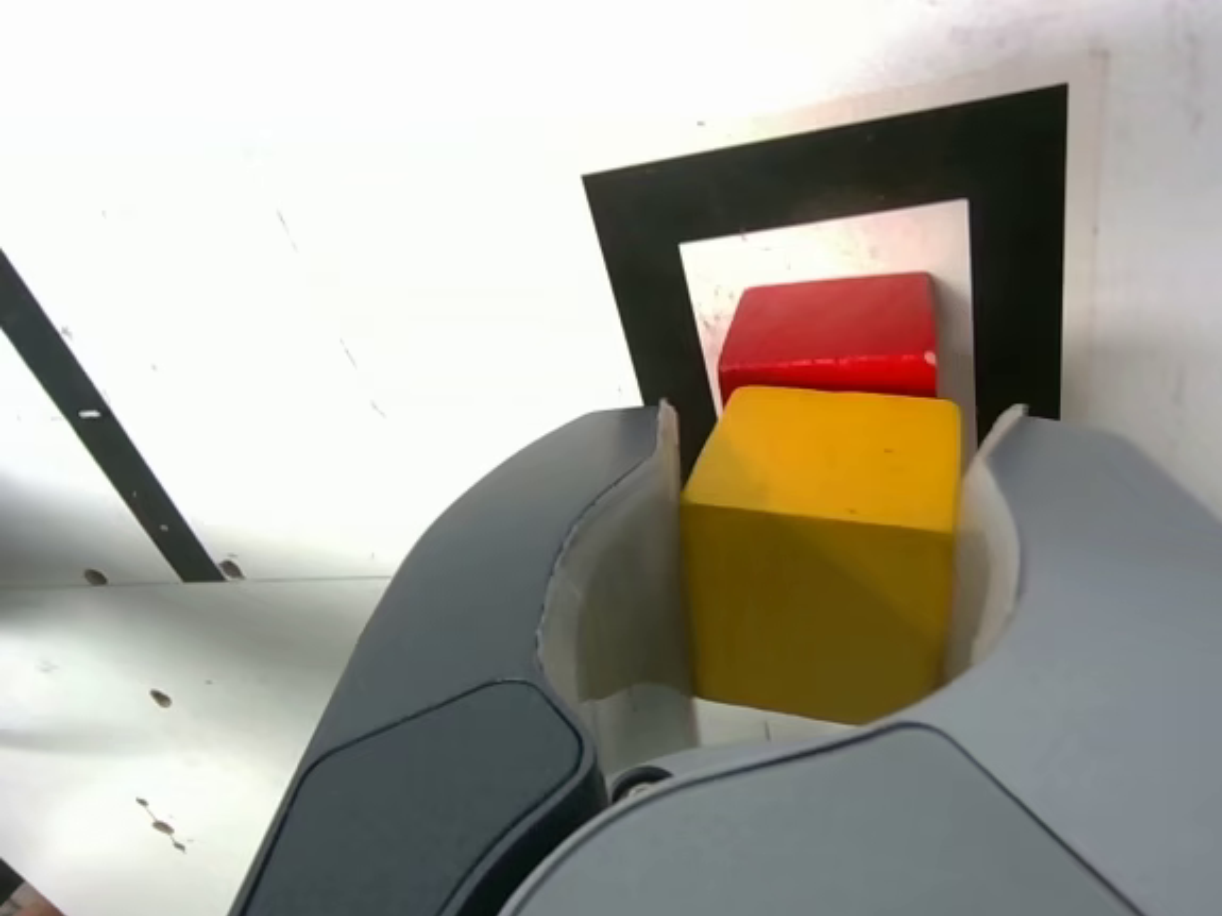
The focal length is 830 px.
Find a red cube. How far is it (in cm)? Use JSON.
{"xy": [834, 328], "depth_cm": 16.2}
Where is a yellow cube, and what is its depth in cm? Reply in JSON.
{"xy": [825, 557], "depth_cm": 11.9}
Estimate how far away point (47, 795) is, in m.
0.425
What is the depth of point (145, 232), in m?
0.214
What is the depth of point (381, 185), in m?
0.192
